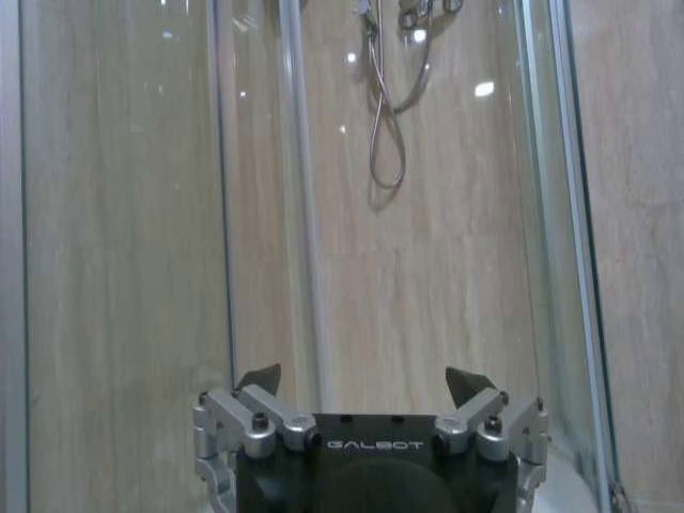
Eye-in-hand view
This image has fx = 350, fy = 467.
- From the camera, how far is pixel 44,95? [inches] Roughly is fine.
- Pixel 44,95 sits about 20 in away.
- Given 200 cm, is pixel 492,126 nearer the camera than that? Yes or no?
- Yes.
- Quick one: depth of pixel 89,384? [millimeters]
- About 545 mm.
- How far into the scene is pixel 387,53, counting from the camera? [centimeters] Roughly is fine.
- Roughly 114 cm from the viewpoint.
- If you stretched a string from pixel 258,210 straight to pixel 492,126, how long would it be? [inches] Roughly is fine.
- Looks like 28 in.
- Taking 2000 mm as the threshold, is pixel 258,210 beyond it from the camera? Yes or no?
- No.
